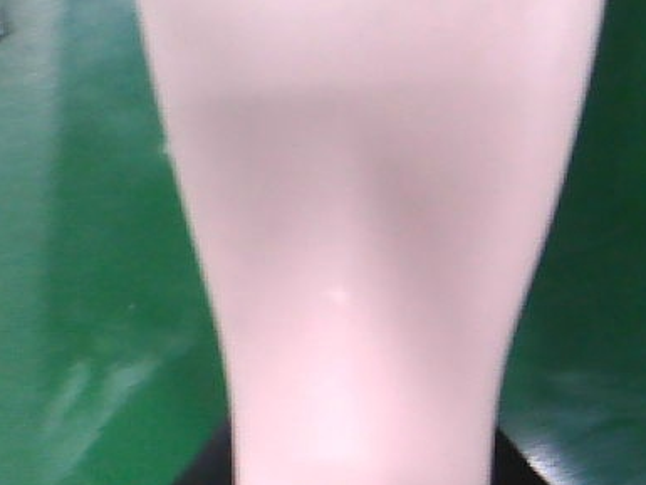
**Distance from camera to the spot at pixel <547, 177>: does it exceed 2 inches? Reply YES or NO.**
YES.

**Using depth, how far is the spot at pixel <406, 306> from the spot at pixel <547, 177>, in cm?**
Roughly 2.1 centimetres in a straight line.

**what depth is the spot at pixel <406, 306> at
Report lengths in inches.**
The camera is 3.2 inches from the spot at pixel <406, 306>.

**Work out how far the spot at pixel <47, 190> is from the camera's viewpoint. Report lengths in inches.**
Roughly 6.9 inches from the viewpoint.

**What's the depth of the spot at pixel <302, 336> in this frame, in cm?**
Looks like 8.5 centimetres.

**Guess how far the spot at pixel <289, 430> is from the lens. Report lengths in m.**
0.085 metres, roughly.

